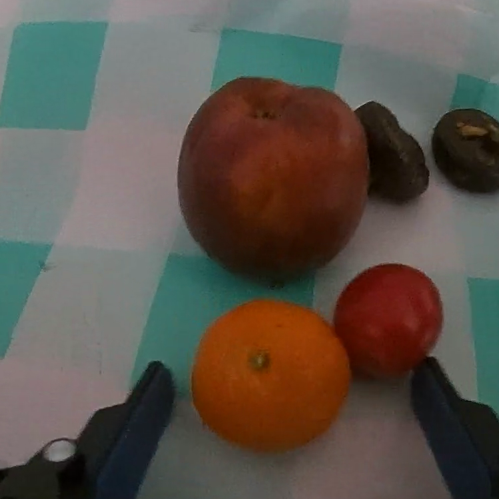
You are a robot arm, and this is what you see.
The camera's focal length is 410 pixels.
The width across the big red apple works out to two inches.
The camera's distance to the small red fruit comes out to four inches.
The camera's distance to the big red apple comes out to four inches.
